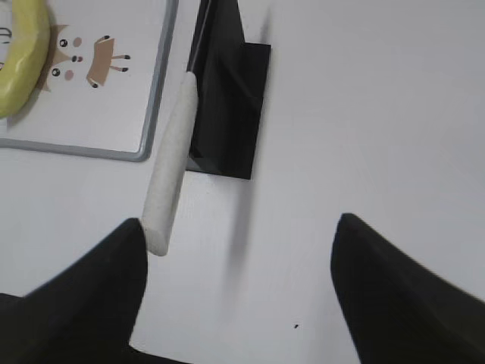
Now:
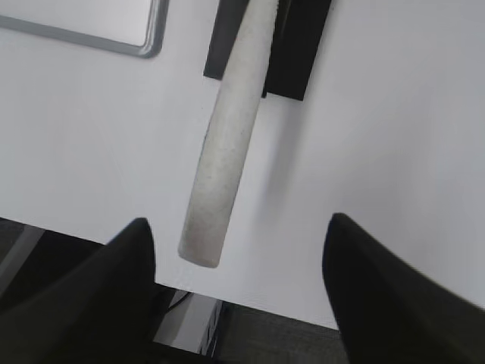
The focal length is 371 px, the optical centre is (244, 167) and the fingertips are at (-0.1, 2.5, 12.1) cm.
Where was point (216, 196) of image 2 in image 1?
[161, 182]
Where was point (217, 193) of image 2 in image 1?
[162, 180]
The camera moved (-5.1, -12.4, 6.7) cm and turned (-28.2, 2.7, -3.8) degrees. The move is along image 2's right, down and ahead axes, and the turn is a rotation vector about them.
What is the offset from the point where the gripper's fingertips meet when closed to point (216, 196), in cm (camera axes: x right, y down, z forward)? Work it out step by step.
Match in image 1: (161, 182)
Lens distortion: small
With the camera's turn undone = (161, 182) rotated by (28.2, -2.7, 3.8) degrees = (137, -21)
Disparity in y = -21 - 196 = -217 px
Pixels from centre = -21 - 167 = -188 px
Depth = (focal length × move down - pixels from centre × move ahead) / disparity = (371 × (-12.4) - (-188) × 6.7) / (-217) = (-4600.4 - (-1259.6)) / (-217) = -3340.8 / (-217) = 15.4 cm
Right of the camera = (x - centre x) × depth / focal length = (216 - 244) × 15.4 / 371 = -1.2 cm
Down from the camera = (y - centre y) × depth / focal length = (196 - 167) × 15.4 / 371 = 1.2 cm
Offset = (right, down, depth) - fingertips = (-1.2, 1.2, 15.4) - (-0.1, 2.5, 12.1) = (-1.1, -1.3, 3.3) cm
Would the fingertips close on that exact spot? no
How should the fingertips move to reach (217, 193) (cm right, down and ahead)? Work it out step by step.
Match in image 1: (162, 180)
Lens distortion: small
With the camera's turn undone = (162, 180) rotated by (28.2, -2.7, 3.8) degrees = (138, -24)
Disparity in y = -24 - 193 = -217 px
Pixels from centre = -24 - 167 = -191 px
Depth = (focal length × move down - pixels from centre × move ahead) / disparity = (371 × (-12.4) - (-191) × 6.7) / (-217) = (-4600.4 - (-1279.7)) / (-217) = -3320.7 / (-217) = 15.3 cm
Right of the camera = (x - centre x) × depth / focal length = (217 - 244) × 15.3 / 371 = -1.1 cm
Down from the camera = (y - centre y) × depth / focal length = (193 - 167) × 15.3 / 371 = 1.1 cm
Offset = (right, down, depth) - fingertips = (-1.1, 1.1, 15.3) - (-0.1, 2.5, 12.1) = (-1.0, -1.4, 3.2) cm
Would the fingertips close on that exact spot? no
